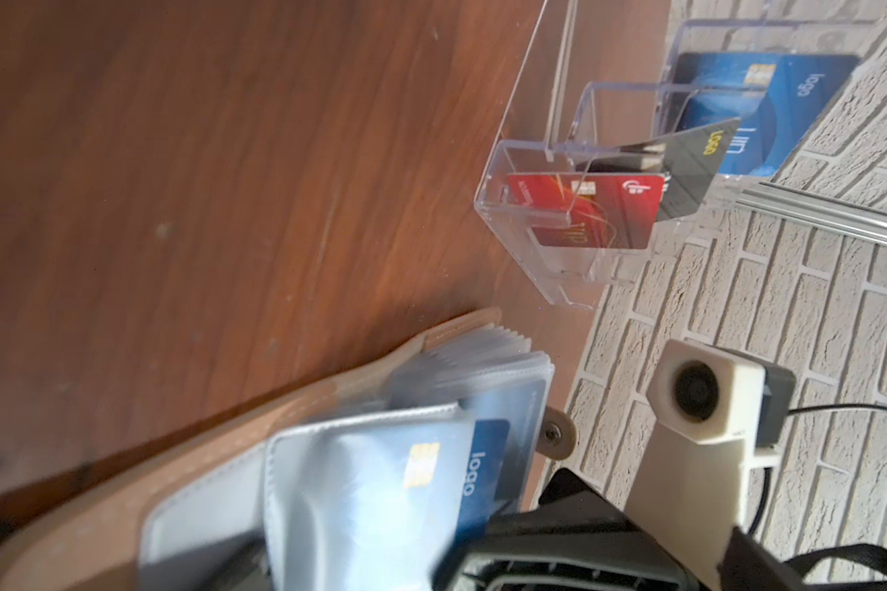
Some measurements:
**Scanning the image from left to right, is the black card at x=693, y=159 passed before the blue credit card at x=489, y=458?**
no

**Tap the blue credit card at x=489, y=458 on its side farthest from the black card at x=693, y=159. Does it scoot left or right as the camera sees it?**
right

**With a gradient filter shading the lower part of the frame, which of the blue credit card at x=489, y=458 or the black card at x=693, y=159 receives heavier shading?**
the blue credit card

